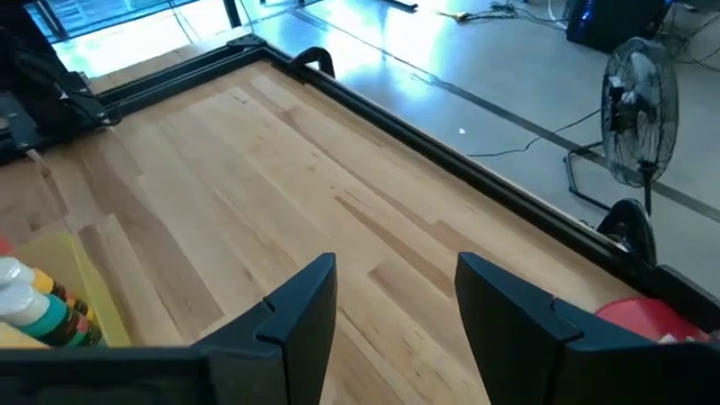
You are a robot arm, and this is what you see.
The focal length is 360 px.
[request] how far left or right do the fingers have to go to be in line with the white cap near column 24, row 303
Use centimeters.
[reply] 27 left
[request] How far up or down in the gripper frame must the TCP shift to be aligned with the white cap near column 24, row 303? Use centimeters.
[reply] 11 down
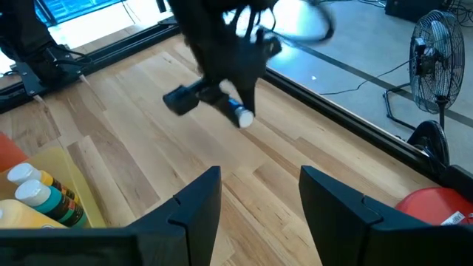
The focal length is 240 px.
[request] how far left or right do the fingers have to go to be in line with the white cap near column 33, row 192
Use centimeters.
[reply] 26 left
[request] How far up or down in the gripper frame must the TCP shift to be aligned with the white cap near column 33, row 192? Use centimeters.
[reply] 11 down
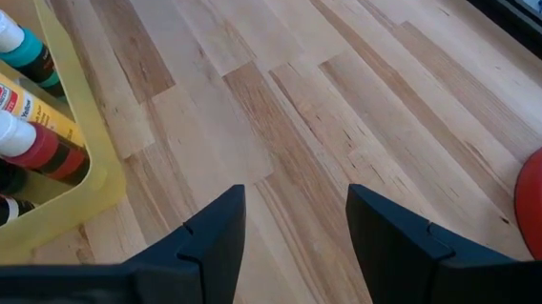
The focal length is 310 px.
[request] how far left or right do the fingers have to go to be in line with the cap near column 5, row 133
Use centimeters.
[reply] 19 left
